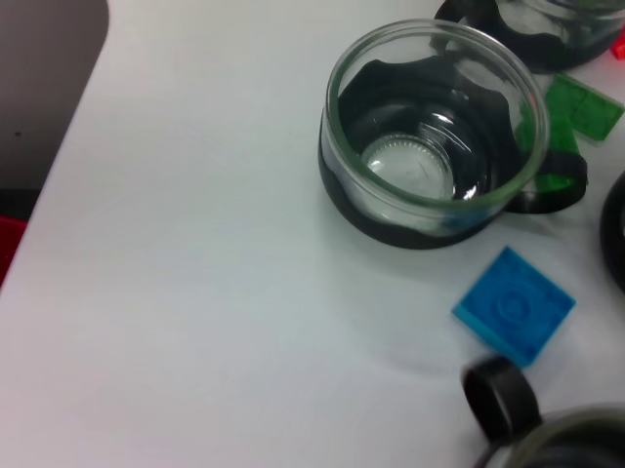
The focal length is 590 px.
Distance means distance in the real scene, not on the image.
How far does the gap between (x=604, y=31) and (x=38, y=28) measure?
613 millimetres

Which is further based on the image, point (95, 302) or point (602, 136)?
point (602, 136)

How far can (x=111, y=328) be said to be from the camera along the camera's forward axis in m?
0.209

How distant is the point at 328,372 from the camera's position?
211 mm

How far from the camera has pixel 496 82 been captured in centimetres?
21.9

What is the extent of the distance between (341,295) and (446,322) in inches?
1.60

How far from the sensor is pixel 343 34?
266 mm

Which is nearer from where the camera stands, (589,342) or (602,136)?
(589,342)

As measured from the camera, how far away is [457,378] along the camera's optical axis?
214 mm

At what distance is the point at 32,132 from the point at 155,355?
0.728m

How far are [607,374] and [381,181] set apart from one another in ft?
0.378

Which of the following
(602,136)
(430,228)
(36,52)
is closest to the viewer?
(430,228)

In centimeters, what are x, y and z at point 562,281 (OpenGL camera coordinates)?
(9.5, -1.8, -23.2)

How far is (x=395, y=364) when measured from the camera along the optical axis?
21.4 cm

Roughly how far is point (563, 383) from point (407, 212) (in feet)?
0.299

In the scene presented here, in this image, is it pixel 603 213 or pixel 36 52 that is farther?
pixel 36 52

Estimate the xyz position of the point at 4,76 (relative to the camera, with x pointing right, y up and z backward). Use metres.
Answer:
(-0.381, 0.194, -0.724)

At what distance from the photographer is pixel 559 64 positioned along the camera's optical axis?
10.02 inches

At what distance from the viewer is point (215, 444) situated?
19.8 cm

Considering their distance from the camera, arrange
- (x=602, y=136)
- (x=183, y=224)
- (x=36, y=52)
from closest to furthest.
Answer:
(x=183, y=224) < (x=602, y=136) < (x=36, y=52)

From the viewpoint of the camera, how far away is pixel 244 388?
0.675 ft

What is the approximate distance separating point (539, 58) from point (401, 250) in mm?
102

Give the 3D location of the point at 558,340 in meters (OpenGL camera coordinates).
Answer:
(0.090, -0.039, -0.223)
